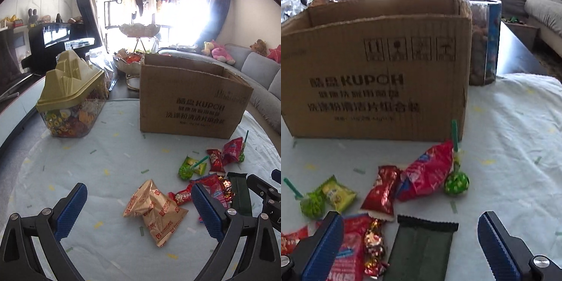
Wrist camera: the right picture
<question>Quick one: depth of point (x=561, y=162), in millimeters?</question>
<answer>It's roughly 244 millimeters from the lens.</answer>
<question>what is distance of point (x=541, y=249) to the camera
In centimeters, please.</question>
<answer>I'd estimate 17.2 centimeters.</answer>
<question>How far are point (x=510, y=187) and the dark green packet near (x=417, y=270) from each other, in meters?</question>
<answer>approx 0.127 meters</answer>
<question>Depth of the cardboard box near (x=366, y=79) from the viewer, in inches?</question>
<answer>Its depth is about 8.7 inches.</answer>
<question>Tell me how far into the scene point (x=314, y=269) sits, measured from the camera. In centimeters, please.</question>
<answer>Roughly 7.1 centimeters.</answer>
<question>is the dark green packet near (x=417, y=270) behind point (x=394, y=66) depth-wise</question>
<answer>no</answer>
